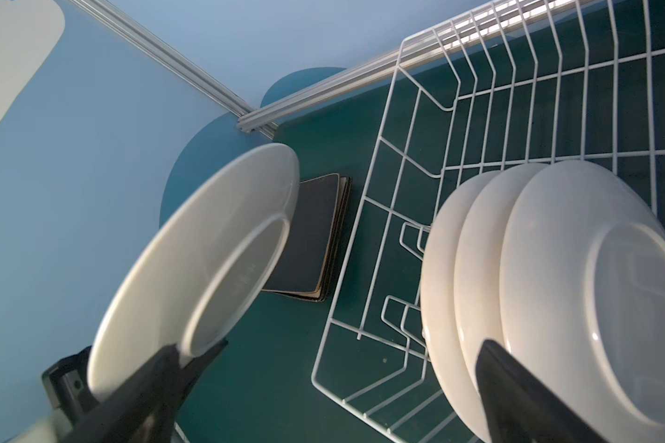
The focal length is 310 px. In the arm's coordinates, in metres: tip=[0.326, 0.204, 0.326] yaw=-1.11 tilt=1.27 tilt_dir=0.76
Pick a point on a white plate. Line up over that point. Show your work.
White plate: at (597, 301)
Where the gripper would land: (561, 414)
Gap right in the image ≈ 0.066 m
Gap up in the image ≈ 0.041 m
Image right, in the arm's axes = (cos(yaw), sin(yaw)) = (cos(-1.11), sin(-1.11)) = (0.445, -0.896)
Image up, in the arm's axes = (-sin(yaw), cos(yaw)) = (0.896, 0.445)
Move = gap right × image right + gap up × image up = 0.066 × (0.445, -0.896) + 0.041 × (0.896, 0.445) = (0.066, -0.041) m
New position = tip + move = (0.326, 0.204) + (0.066, -0.041) = (0.392, 0.163) m
Distance to move = √(0.066² + (-0.041)²) = 0.078 m
Lined up to begin with (within 0.02 m)? 0.078 ≥ 0.02, so no
